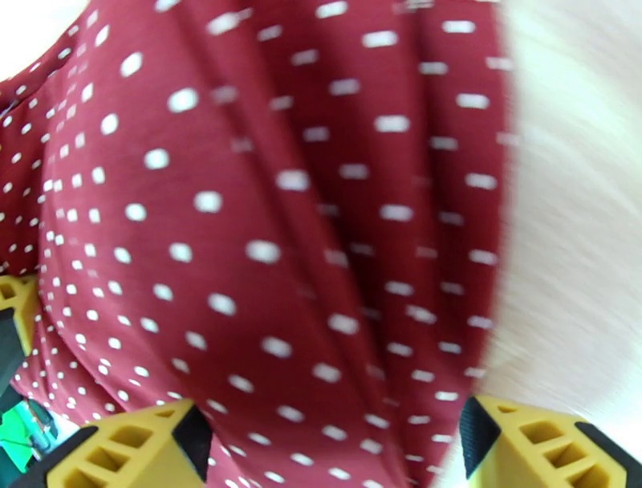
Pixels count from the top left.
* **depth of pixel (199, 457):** 8 centimeters
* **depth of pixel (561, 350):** 8 centimeters
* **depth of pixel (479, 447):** 7 centimeters
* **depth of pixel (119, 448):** 6 centimeters
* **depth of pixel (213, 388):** 9 centimeters
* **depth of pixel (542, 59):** 6 centimeters
